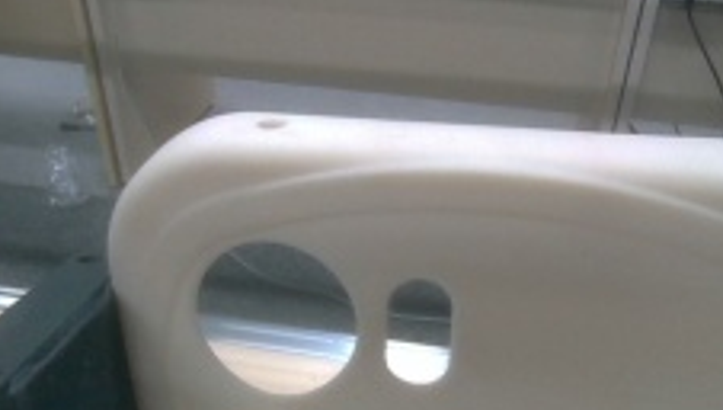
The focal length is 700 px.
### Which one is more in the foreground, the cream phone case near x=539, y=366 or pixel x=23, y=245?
That would be the cream phone case near x=539, y=366.

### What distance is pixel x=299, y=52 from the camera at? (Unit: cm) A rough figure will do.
158 cm.

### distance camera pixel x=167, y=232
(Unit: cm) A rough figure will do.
Roughly 8 cm.

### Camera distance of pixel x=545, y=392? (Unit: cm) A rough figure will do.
Maybe 7 cm.

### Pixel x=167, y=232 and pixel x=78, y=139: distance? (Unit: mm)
2129 mm

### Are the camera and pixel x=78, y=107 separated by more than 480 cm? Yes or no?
No

